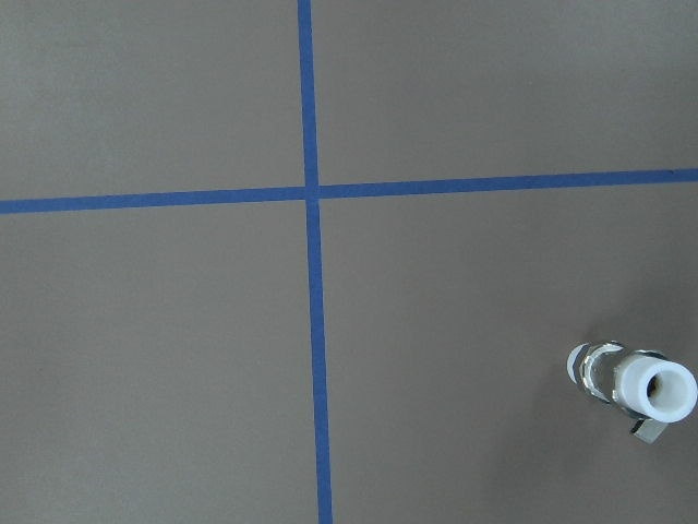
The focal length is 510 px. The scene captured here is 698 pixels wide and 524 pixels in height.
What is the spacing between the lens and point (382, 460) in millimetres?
373

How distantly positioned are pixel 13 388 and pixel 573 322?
0.42m

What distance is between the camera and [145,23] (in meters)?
0.39

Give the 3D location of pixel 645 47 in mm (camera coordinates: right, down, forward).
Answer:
(225, -164, 382)

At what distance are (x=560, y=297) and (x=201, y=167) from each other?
28.5 cm

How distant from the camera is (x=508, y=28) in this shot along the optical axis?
38.3cm

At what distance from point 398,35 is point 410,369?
0.825ft

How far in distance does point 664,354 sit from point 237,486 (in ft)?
1.09

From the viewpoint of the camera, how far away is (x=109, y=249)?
0.38 metres

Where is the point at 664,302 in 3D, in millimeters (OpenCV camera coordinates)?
(235, 29, 376)

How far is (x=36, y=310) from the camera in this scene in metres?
0.38

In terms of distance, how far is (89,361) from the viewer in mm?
378

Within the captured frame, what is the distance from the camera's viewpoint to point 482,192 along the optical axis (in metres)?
0.38

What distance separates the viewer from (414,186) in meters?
0.38

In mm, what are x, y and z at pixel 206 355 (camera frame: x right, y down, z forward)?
(-106, 68, 377)

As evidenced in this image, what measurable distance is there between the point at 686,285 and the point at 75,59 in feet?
1.61

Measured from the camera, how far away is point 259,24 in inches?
15.16

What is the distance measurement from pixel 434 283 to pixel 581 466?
0.17 metres
